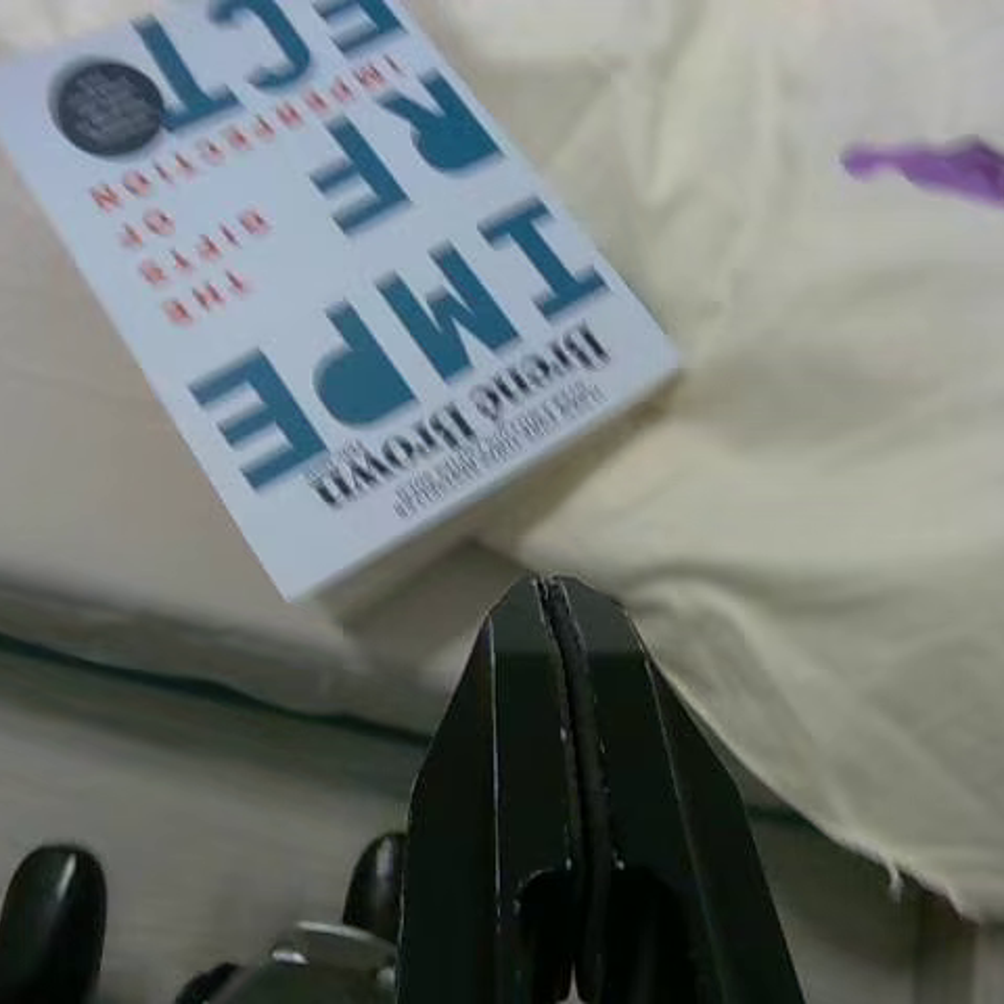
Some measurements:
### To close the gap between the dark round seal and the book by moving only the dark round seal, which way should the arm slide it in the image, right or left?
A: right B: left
A: right

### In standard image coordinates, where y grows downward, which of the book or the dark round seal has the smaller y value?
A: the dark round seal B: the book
A: the dark round seal

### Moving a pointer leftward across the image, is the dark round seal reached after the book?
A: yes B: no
A: yes

